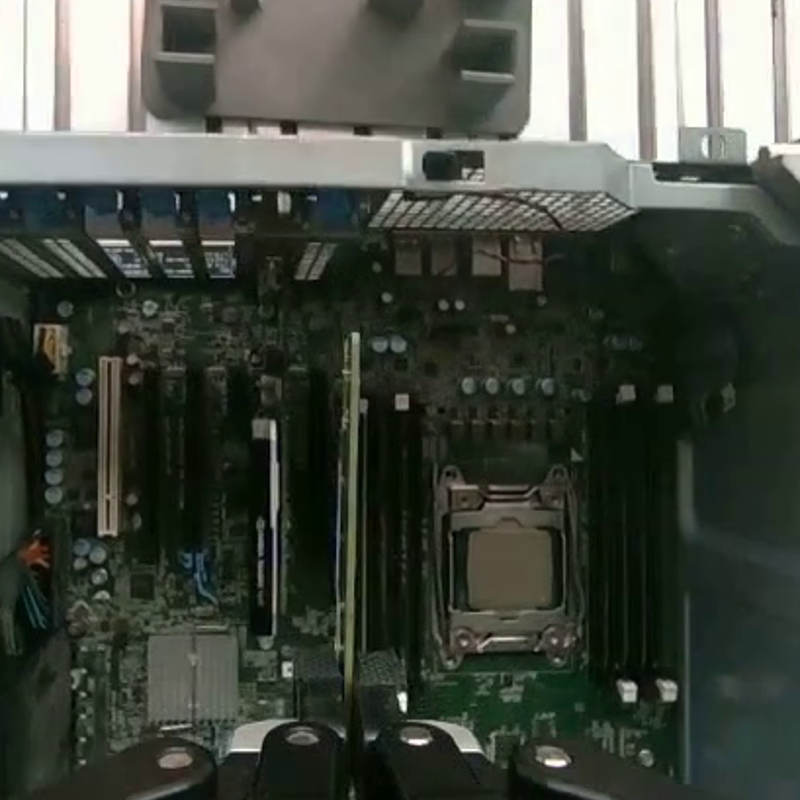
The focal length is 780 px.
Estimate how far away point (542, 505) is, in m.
0.39
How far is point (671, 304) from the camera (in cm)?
40.0
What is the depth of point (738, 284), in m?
0.33
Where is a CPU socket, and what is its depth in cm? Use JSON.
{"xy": [507, 534], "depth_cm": 38.7}
